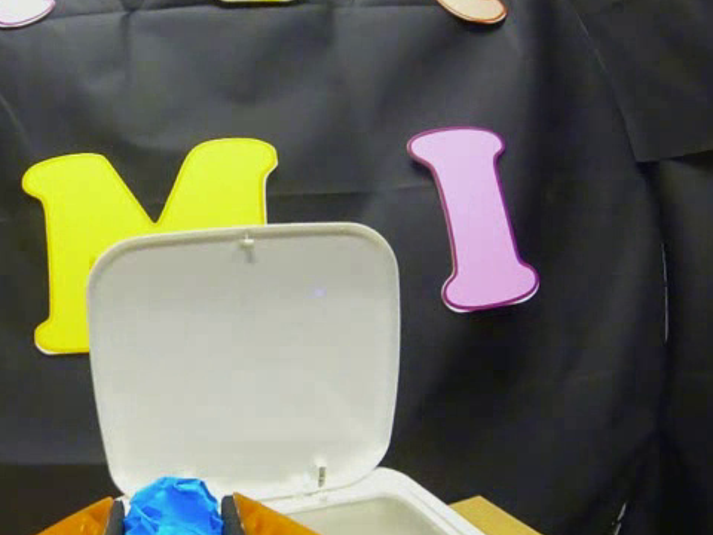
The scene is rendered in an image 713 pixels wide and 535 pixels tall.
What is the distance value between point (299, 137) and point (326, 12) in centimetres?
28.3

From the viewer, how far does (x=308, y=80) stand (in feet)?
2.287

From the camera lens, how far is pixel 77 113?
54.1cm

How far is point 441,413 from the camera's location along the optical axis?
0.686 metres

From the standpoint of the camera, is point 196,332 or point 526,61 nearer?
point 196,332

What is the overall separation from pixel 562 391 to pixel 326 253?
59.9cm

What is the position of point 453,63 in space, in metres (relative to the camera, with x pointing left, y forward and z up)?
(-0.182, 0.687, 0.358)

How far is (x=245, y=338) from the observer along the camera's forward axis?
0.261 meters

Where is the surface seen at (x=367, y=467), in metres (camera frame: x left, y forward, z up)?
(-0.016, 0.286, -0.143)

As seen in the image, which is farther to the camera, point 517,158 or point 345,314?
point 517,158

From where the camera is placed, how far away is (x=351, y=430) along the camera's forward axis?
0.931 ft

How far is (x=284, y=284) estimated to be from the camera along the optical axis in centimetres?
26.8

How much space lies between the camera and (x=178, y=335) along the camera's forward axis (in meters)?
0.247

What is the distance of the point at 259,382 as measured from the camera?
0.264 m

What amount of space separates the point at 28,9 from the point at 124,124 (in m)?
0.314

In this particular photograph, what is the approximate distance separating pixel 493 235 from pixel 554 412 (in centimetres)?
32.8

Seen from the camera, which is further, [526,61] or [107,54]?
[526,61]
